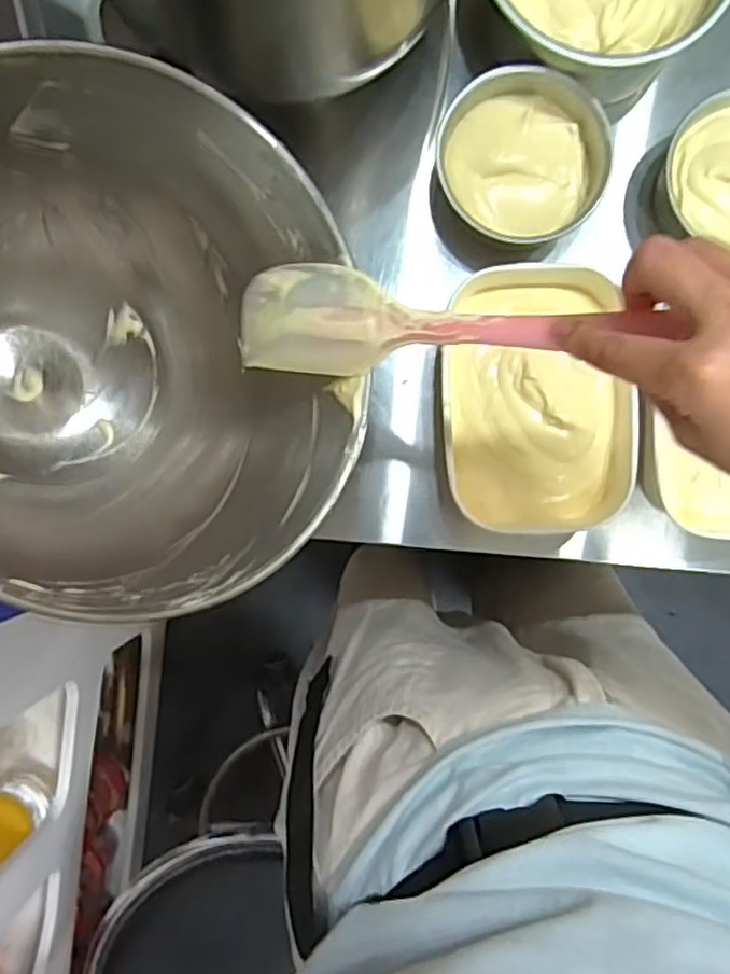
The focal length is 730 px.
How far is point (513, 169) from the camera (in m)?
0.46
